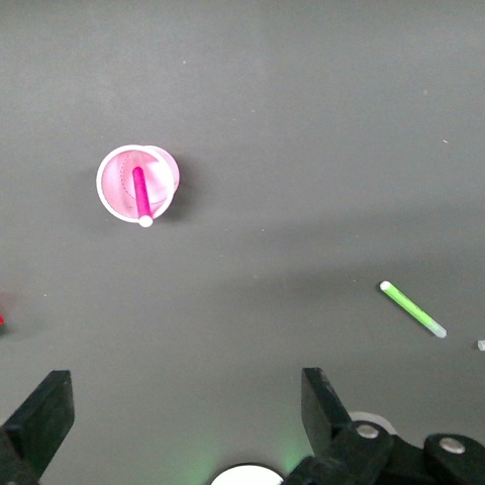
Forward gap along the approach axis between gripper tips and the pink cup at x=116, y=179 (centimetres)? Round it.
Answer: 36 centimetres
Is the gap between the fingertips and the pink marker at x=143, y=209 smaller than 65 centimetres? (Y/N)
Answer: Y
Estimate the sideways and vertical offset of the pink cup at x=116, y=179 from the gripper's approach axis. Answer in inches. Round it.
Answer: left: 5 inches; up: 5 inches
